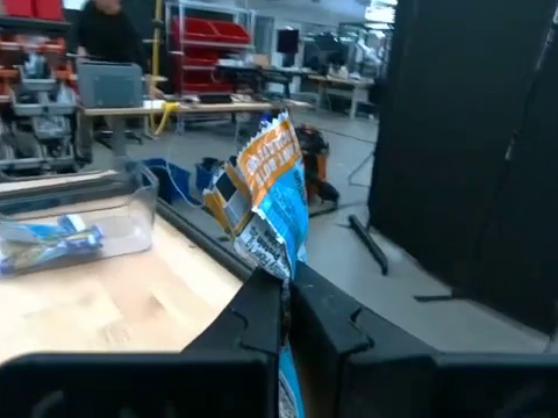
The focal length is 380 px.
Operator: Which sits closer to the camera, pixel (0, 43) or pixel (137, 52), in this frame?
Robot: pixel (0, 43)
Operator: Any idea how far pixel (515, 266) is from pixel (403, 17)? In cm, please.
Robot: 156 cm
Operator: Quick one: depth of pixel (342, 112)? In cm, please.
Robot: 618 cm
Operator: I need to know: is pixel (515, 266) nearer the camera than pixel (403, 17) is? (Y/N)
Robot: Y
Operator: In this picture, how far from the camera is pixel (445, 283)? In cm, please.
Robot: 227 cm
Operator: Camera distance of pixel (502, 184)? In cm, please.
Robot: 190 cm
